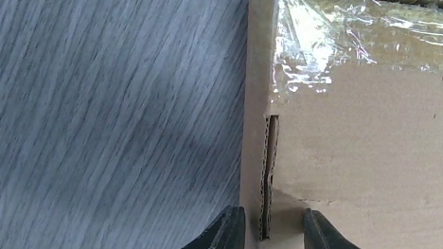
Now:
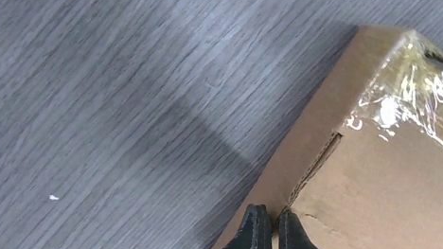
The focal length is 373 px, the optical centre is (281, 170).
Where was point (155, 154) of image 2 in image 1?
[134, 184]
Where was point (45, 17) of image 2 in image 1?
out of view
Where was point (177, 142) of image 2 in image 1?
[151, 166]
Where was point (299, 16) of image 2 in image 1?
[229, 6]
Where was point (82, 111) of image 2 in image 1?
[49, 162]
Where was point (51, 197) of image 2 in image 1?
out of view
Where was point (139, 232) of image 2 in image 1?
out of view
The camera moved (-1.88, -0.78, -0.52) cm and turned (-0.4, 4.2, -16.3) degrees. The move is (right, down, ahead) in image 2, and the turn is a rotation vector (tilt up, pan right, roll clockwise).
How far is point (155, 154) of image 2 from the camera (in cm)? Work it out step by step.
Same point in image 1: (134, 184)
Lens distortion: small
Corrected for the turn = (134, 184) rotated by (0.4, -4.2, 16.3) degrees = (104, 135)
Parallax in x = 104 − 155 = -51 px
Pixels from centre = 104 − 281 = -177 px
Depth = (focal length × move right − pixels from centre × move ahead) / parallax = (373 × (-1.88) − (-177) × (-0.52)) / (-51) = (-701.24 − 92.04) / (-51) = -793.28 / (-51) = 15.6 cm
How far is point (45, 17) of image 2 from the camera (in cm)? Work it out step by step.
Same point in image 1: out of view, so can't triangulate
Depth by eye ≈ 12.2 cm
